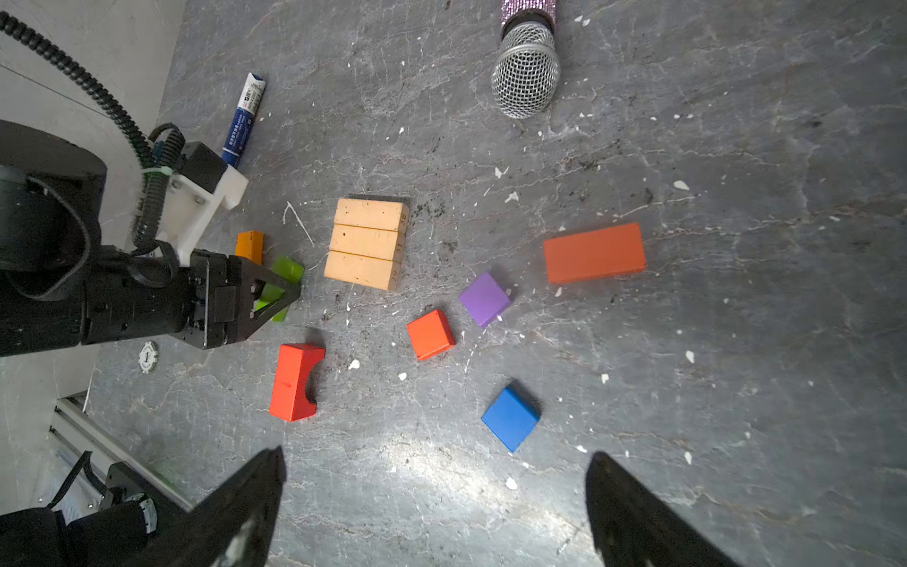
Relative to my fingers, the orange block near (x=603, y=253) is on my right.
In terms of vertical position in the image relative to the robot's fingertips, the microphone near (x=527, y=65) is further up.
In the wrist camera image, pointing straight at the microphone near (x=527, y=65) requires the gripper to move up.
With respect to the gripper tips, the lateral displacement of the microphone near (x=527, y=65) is 67 millimeters to the right.
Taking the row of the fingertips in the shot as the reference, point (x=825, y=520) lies below it.
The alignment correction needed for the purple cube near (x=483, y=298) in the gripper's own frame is 39 millimeters to the right and 30 millimeters down.
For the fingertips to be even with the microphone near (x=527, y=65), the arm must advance 196 millimeters.
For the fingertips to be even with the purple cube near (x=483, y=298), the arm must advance 149 millimeters.
